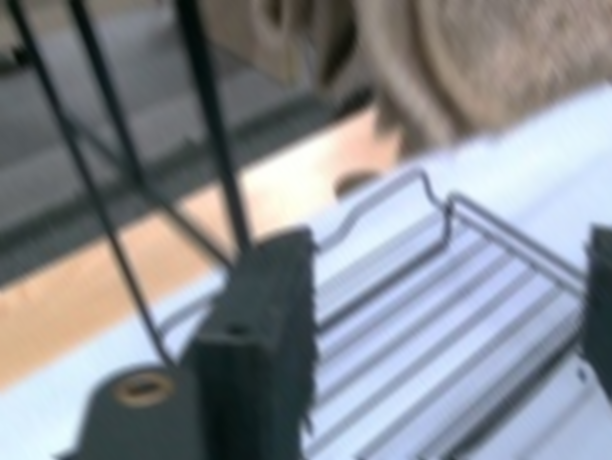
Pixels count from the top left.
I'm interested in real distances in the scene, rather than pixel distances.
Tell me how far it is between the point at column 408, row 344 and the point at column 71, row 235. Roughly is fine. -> ~1.14 m
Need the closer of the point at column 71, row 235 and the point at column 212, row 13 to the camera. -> The point at column 71, row 235
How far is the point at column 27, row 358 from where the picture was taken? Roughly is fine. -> ~0.40 m
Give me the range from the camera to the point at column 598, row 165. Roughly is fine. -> ~0.48 m
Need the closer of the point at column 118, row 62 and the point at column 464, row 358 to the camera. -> The point at column 464, row 358
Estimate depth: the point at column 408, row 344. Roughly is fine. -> ~0.36 m
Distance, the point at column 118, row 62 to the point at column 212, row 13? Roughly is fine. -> ~0.30 m
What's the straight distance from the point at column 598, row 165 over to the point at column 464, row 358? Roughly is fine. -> ~0.22 m
